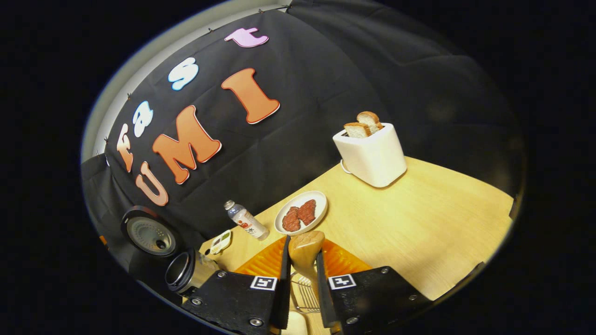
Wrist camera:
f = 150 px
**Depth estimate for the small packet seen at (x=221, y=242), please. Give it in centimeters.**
around 56.7 cm

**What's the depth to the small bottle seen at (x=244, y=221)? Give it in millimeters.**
around 435 mm

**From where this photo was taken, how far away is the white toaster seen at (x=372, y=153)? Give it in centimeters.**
around 31.0 cm

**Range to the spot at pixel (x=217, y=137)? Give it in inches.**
around 23.0 in

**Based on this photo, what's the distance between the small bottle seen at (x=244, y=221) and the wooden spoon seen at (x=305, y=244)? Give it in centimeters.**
around 40.0 cm

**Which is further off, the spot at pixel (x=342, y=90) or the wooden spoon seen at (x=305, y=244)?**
the spot at pixel (x=342, y=90)

